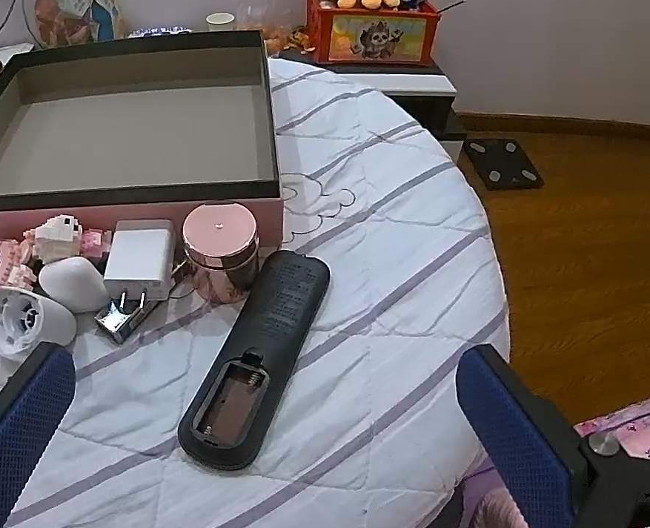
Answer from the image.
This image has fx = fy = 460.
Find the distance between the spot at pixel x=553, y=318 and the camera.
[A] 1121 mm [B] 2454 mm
[A]
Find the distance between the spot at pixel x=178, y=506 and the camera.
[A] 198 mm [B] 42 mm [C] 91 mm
[A]
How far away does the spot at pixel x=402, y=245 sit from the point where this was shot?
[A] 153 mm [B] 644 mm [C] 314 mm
[C]
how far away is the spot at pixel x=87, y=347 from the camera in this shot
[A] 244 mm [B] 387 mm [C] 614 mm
[A]
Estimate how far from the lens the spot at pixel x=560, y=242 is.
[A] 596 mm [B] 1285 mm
[B]
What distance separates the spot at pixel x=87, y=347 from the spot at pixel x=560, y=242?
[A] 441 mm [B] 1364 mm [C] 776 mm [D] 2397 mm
[B]
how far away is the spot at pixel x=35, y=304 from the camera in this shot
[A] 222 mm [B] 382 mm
[A]
